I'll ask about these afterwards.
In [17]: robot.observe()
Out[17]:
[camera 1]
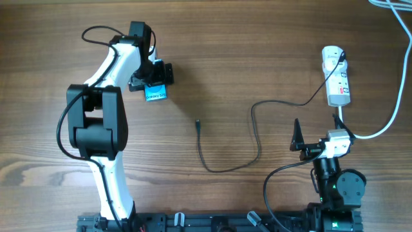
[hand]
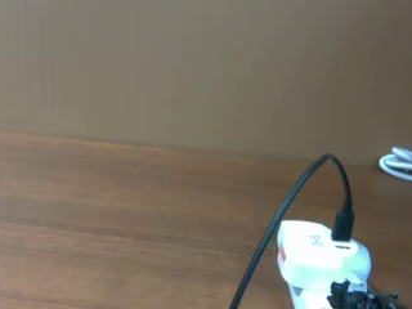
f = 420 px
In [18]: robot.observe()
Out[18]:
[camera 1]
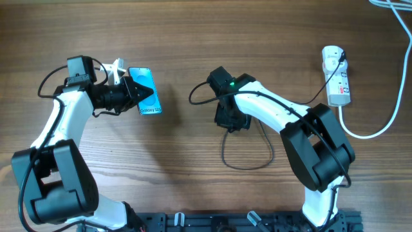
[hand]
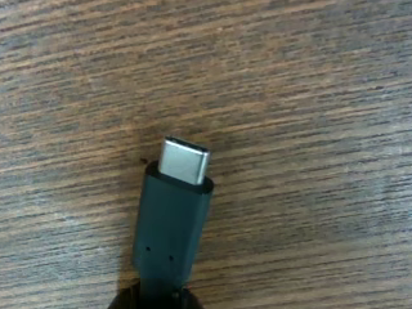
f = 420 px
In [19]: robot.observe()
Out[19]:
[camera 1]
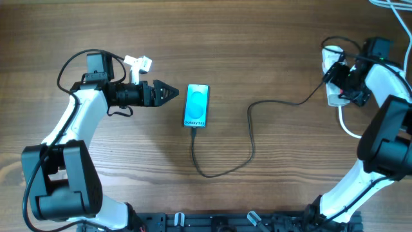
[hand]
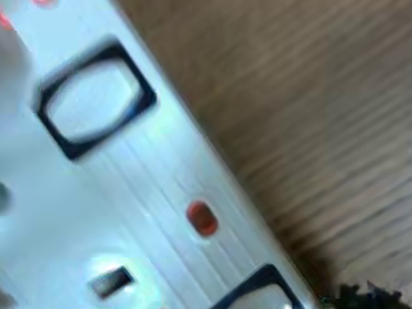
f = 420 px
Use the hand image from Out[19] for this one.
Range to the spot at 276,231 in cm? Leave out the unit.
10.6
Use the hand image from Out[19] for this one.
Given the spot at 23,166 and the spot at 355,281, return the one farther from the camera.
spot at 355,281
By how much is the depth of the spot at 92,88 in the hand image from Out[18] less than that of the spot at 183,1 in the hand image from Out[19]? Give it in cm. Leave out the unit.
2.5
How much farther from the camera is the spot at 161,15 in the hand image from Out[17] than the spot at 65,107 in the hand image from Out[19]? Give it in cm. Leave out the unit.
48.2
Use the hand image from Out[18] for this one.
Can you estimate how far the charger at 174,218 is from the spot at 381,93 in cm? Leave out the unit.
4.3
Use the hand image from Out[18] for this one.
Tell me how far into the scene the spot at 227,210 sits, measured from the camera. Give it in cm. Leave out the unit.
8.5
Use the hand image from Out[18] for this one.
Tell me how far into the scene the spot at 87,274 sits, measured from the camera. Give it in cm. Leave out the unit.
8.9
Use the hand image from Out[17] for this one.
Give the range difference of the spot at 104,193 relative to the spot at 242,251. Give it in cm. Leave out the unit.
6.4
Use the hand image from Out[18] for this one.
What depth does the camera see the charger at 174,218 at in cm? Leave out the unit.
7.9
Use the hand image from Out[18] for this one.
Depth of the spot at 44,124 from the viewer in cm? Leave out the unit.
7.3
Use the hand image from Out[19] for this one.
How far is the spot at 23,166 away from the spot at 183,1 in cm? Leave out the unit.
5.1
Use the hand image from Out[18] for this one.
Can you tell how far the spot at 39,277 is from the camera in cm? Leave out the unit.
8.9
